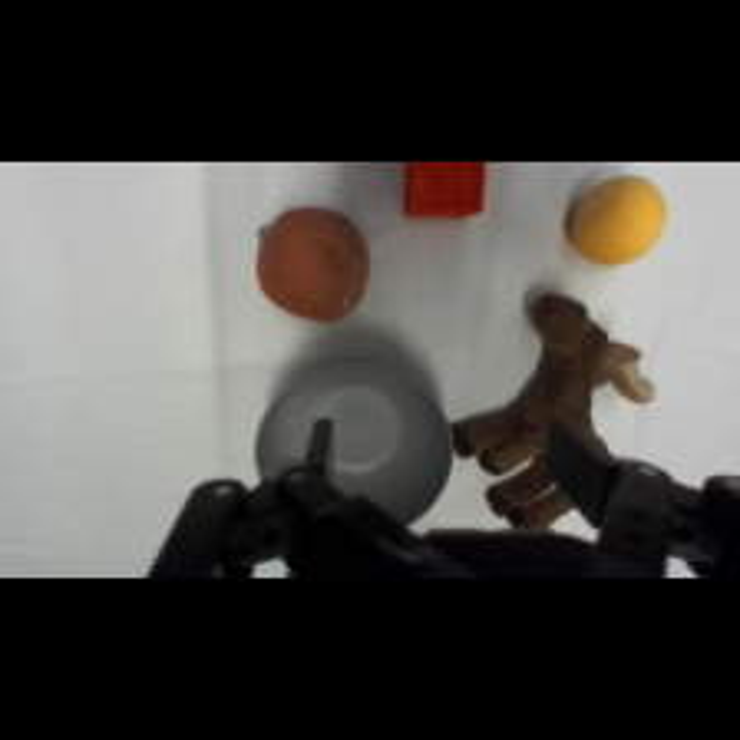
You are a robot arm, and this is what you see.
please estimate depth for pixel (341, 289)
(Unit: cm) 30.8
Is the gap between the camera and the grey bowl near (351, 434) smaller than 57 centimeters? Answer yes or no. yes
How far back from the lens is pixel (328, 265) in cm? 30.1
